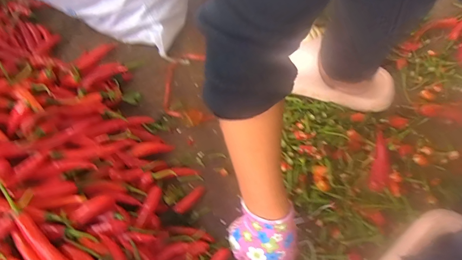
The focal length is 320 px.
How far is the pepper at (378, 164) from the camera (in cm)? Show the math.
Edge pixels: (381, 132), (371, 190)
True size ≈ 9.2 cm
Size in pixels = √((381 - 371)² + (190 - 132)²) = 59 px
Depth = focal length · true size / size in pixels = 320 · 9.2 / 59 = 49.9 cm
